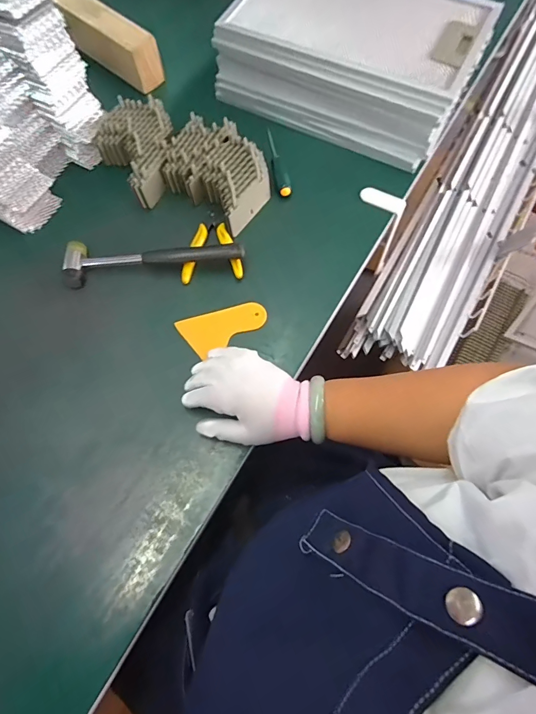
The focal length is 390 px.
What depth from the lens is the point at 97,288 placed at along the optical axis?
1.677 ft

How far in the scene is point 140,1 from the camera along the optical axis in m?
0.77

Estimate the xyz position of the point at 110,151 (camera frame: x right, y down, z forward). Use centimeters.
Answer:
(-22.9, -29.7, 56.5)

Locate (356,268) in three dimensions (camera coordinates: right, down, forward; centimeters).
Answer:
(11.8, -11.9, 53.2)

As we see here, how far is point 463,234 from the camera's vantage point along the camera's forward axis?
0.71 m

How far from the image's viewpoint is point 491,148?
2.485 ft

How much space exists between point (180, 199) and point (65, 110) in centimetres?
18.1

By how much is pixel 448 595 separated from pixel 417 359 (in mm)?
493

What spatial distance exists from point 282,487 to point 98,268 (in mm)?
369

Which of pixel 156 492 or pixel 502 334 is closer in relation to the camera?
pixel 156 492

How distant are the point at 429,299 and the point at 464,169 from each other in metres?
0.26

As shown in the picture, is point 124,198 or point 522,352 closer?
point 124,198

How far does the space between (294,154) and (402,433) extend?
427mm

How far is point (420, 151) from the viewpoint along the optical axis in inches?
21.45

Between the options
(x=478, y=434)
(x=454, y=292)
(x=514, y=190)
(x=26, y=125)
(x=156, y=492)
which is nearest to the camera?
(x=478, y=434)

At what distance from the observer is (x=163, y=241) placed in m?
0.54

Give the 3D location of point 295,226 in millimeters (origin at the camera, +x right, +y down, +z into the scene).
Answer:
(38, -183, 555)

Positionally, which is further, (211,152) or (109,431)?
(211,152)

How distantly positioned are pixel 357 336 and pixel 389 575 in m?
0.48

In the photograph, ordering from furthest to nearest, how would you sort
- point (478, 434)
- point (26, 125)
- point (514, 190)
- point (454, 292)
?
point (514, 190) > point (454, 292) > point (26, 125) > point (478, 434)

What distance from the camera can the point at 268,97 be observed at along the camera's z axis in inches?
23.39

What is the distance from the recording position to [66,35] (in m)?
0.47

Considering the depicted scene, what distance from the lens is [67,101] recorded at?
515 mm
